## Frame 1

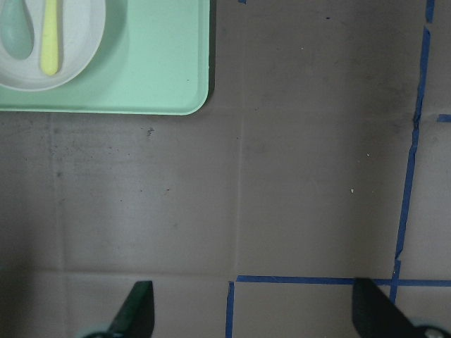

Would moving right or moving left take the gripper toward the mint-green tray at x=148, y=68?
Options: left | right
left
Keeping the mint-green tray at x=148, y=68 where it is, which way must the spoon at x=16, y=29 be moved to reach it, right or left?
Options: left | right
right
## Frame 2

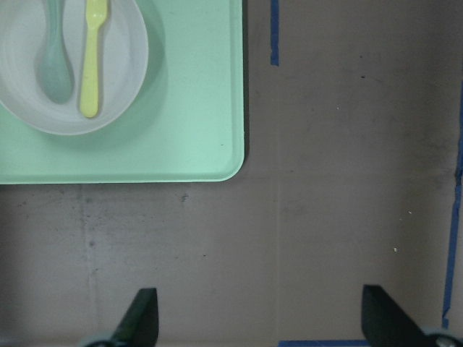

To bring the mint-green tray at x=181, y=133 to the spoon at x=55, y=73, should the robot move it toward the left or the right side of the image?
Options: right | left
left
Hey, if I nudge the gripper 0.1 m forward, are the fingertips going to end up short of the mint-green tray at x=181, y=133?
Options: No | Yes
Yes
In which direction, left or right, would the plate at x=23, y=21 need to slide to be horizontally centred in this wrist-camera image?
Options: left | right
right
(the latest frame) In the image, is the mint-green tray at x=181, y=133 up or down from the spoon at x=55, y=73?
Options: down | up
down
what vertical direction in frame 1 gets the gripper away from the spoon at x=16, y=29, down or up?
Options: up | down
down
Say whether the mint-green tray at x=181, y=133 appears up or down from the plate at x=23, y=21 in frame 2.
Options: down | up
down
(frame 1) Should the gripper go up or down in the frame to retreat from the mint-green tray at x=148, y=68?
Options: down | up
down
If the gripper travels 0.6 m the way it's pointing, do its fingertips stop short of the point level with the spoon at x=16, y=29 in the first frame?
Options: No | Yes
No
